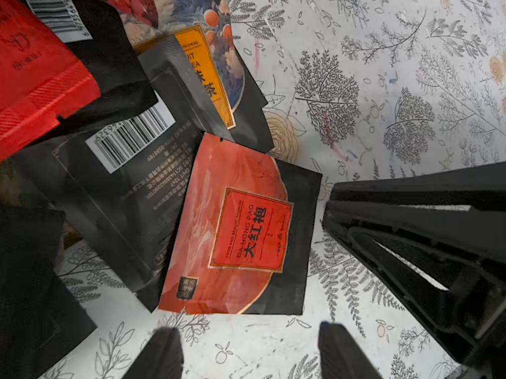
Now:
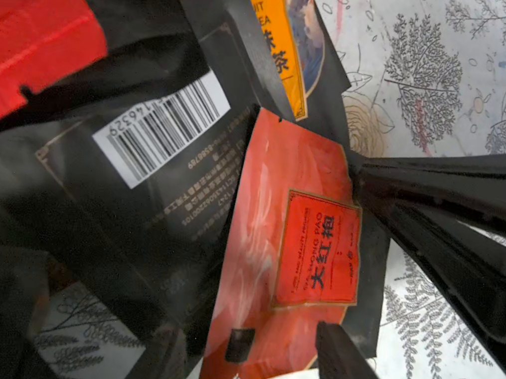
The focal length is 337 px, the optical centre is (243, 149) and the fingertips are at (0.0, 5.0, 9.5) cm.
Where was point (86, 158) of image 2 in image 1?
[81, 154]
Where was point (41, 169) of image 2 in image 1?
[55, 161]
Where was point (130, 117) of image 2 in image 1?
[108, 129]
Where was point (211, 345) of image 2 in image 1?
[166, 287]
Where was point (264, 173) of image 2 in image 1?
[207, 175]
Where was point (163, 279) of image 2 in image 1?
[135, 236]
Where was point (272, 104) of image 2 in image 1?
[207, 118]
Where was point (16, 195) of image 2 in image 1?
[41, 177]
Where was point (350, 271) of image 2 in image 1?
[278, 248]
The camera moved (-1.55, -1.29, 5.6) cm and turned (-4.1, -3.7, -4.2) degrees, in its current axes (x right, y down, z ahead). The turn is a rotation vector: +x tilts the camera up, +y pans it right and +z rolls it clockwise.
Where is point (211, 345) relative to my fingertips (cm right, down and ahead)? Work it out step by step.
Same point in image 1: (166, 287)
Lens distortion: small
Corrected for the turn = (166, 287) rotated by (4.1, 3.7, 4.2) degrees = (182, 253)
Parallax in y = 253 − 345 = -92 px
Pixels from centre = 253 − 149 = 104 px
Depth = (focal length × move down − pixels from centre × move ahead) / parallax = (337 × (-1.29) − 104 × 5.6) / (-92) = (-434.73 − 582.4) / (-92) = -1017.13 / (-92) = 11.1 cm
Right of the camera ≈ -1.1 cm
Down from the camera ≈ 6.1 cm
Offset = (right, down, depth) − fingertips = (-1.1, 6.1, 11.1) − (0.0, 5.0, 9.5) = (-1.1, 1.1, 1.6) cm
If I closed now, would that point be between the fingertips? maybe
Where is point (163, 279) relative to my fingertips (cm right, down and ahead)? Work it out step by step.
Same point in image 1: (135, 236)
Lens distortion: small
Corrected for the turn = (135, 236) rotated by (4.1, 3.7, 4.2) degrees = (155, 202)
Parallax in y = 202 − 279 = -77 px
Pixels from centre = 202 − 149 = 53 px
Depth = (focal length × move down − pixels from centre × move ahead) / parallax = (337 × (-1.29) − 53 × 5.6) / (-77) = (-434.73 − 296.8) / (-77) = -731.53 / (-77) = 9.5 cm
Right of the camera ≈ -2.3 cm
Down from the camera ≈ 3.4 cm
Offset = (right, down, depth) − fingertips = (-2.3, 3.4, 9.5) − (0.0, 5.0, 9.5) = (-2.3, -1.6, 0.0) cm
If I closed now, would that point be between the fingertips? maybe
